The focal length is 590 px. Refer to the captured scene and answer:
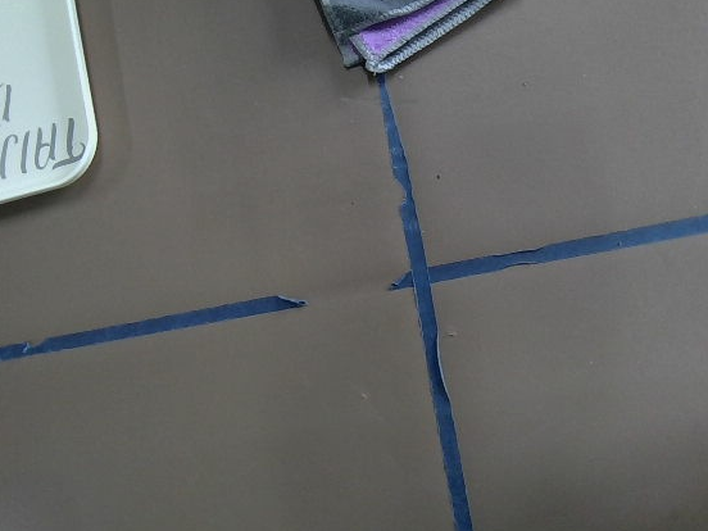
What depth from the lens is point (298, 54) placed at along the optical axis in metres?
0.38

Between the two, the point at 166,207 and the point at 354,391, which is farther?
the point at 166,207

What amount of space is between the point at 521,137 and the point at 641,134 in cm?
6.7

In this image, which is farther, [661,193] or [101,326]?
[101,326]

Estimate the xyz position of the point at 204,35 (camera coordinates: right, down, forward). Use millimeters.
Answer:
(-99, -153, 393)

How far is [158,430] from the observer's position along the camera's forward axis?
15.22 inches

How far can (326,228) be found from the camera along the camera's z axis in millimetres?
371

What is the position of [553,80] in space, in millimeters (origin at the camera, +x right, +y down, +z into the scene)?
(118, -110, 349)

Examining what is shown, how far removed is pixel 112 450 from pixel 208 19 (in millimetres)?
291

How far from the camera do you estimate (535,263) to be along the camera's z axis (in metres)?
0.35

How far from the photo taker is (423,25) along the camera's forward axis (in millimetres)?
355

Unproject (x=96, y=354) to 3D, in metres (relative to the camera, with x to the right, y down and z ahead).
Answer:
(-0.171, 0.059, 0.397)

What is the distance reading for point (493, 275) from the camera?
351 millimetres

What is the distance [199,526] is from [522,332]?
0.772 feet

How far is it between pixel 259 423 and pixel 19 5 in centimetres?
33.8

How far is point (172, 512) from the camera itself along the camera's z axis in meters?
0.38

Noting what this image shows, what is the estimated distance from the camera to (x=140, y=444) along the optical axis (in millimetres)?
388

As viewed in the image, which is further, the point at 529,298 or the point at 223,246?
the point at 223,246

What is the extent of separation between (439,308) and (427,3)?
0.18 meters

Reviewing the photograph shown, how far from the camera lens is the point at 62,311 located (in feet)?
1.32

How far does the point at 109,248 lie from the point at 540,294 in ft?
0.92
